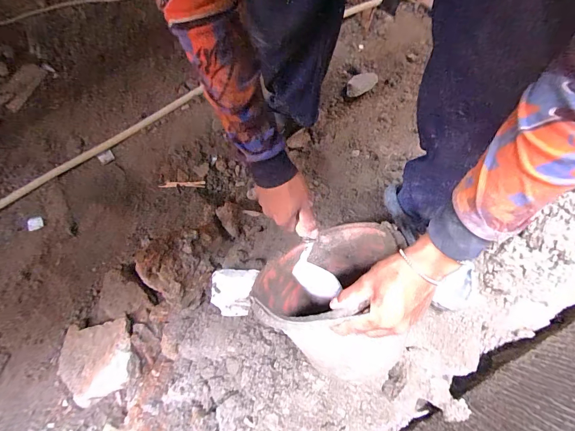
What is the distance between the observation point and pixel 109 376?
802mm

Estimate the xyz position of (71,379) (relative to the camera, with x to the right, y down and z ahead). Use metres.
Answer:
(-0.565, 0.430, 0.843)

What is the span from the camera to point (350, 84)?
1067mm

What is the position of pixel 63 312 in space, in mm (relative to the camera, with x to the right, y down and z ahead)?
(-677, 293, 975)

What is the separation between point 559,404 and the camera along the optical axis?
1.626 feet

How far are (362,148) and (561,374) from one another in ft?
2.13

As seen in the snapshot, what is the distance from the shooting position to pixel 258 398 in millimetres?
590

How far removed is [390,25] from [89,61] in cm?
105.1

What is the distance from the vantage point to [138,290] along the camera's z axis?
0.91 m

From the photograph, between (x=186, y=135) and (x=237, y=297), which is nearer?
(x=237, y=297)

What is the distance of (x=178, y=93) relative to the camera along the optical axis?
1079 millimetres

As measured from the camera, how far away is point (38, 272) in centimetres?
98.0

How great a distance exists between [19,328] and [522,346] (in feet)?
4.43

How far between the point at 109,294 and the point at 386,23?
4.117 feet

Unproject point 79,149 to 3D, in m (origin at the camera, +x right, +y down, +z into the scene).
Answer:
(-0.667, -0.212, 1.033)

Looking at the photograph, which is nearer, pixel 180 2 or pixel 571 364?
pixel 180 2

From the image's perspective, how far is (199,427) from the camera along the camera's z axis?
2.070ft

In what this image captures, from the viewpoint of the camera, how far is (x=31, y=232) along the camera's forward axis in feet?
3.21

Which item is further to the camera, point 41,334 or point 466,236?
point 41,334

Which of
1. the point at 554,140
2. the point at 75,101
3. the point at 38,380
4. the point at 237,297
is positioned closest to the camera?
the point at 554,140

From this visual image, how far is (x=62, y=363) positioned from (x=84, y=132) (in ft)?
2.29

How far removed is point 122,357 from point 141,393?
10.1cm

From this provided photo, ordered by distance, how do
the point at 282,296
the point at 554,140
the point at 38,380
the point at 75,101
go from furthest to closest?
the point at 75,101
the point at 38,380
the point at 282,296
the point at 554,140
